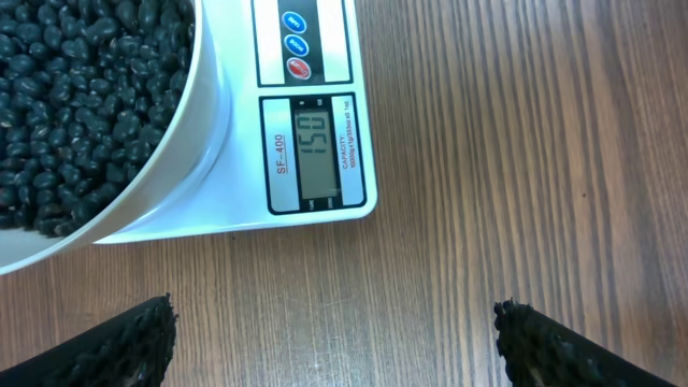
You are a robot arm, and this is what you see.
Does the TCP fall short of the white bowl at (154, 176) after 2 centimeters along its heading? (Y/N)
Y
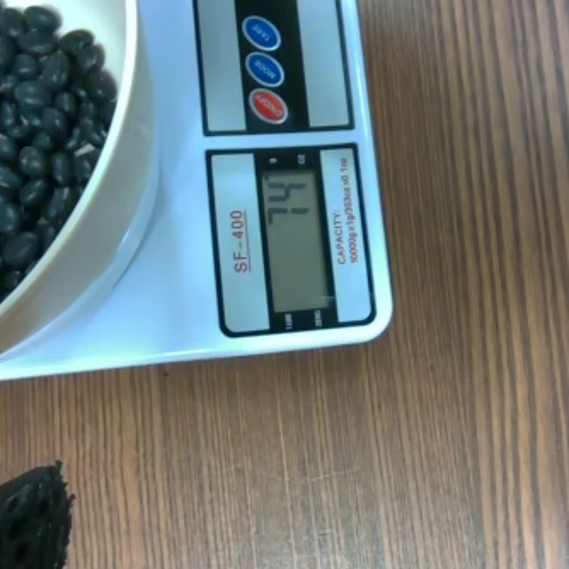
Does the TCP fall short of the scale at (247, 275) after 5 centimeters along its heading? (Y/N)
Y
